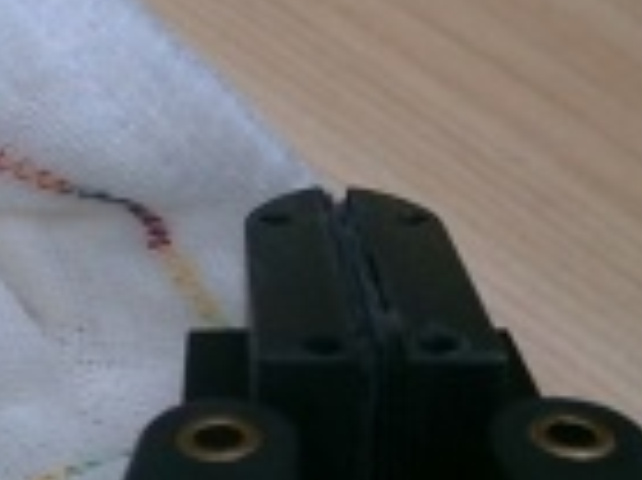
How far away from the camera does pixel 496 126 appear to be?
18.2 cm

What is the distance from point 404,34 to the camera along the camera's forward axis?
188 millimetres

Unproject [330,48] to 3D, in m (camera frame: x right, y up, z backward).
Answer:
(0.001, 0.035, -0.182)

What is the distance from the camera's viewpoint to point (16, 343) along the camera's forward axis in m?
0.114

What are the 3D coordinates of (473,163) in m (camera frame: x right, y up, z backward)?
(0.026, 0.013, -0.176)

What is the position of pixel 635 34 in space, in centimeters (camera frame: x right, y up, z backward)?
(6.2, 4.1, -20.1)

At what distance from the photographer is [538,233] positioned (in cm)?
17.2

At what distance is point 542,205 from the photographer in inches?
6.91

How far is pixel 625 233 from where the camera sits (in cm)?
17.6

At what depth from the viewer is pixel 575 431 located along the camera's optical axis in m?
0.073

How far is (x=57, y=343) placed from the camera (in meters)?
0.120

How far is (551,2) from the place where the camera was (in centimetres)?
20.1
